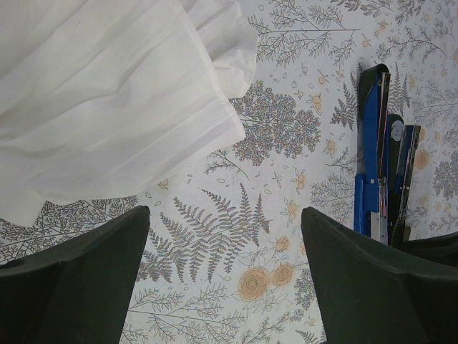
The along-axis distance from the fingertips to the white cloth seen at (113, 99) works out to 3.8 in.
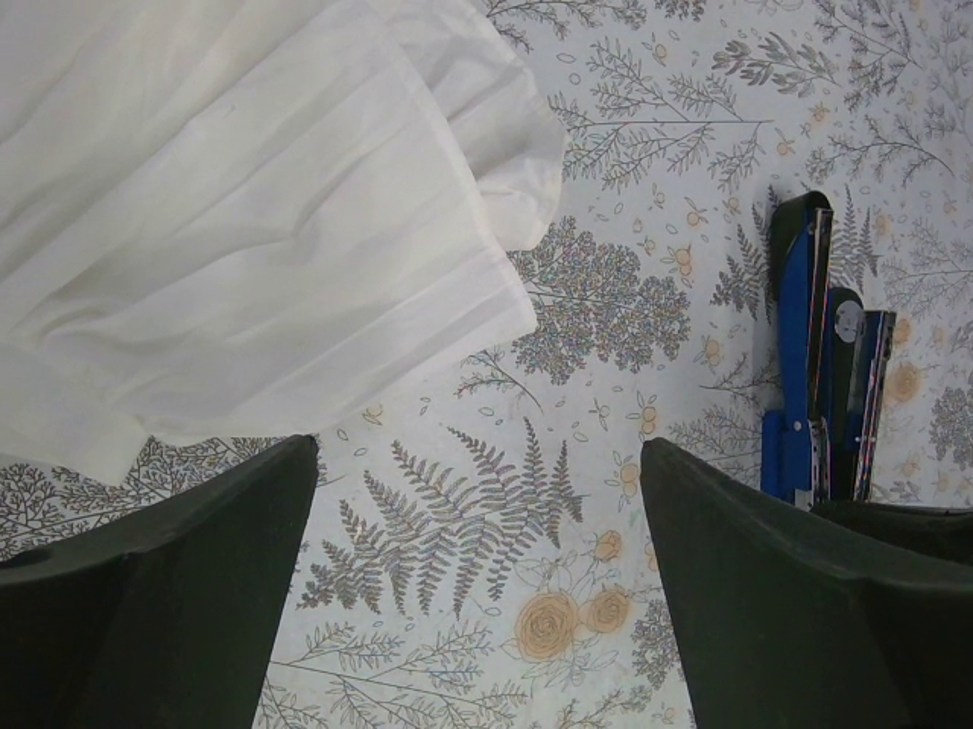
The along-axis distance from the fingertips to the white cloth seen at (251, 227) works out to 4.4 in.
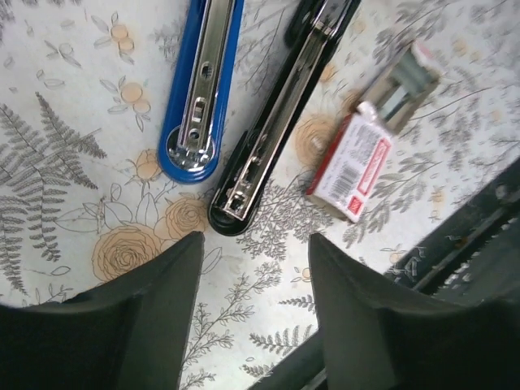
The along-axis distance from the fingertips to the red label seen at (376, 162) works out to 3.0 in.
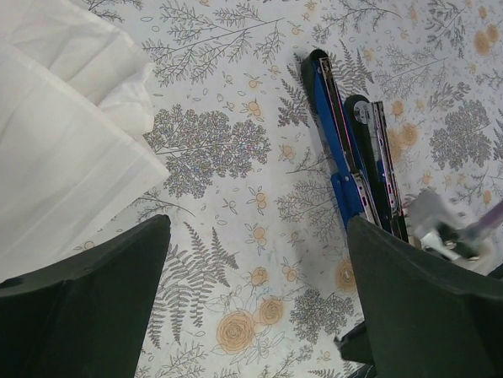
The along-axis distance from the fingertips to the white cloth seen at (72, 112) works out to 4.3 in.
